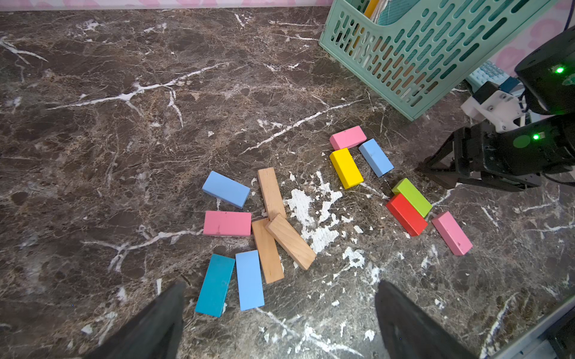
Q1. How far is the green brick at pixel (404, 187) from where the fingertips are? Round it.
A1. 12in

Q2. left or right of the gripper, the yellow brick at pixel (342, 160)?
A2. right

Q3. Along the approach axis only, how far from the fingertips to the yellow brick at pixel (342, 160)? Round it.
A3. 10in

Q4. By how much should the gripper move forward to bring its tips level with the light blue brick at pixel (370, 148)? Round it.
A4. 11in

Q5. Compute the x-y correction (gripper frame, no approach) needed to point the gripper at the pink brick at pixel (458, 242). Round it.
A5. right: 11in, down: 6in

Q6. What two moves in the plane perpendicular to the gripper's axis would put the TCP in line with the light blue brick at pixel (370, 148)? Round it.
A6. right: 6in, down: 1in

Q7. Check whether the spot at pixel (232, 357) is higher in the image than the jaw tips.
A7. no

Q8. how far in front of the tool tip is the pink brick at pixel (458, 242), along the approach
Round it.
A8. 7in

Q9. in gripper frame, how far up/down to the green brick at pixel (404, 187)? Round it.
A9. down: 3in

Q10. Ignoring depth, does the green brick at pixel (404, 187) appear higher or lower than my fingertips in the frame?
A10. higher

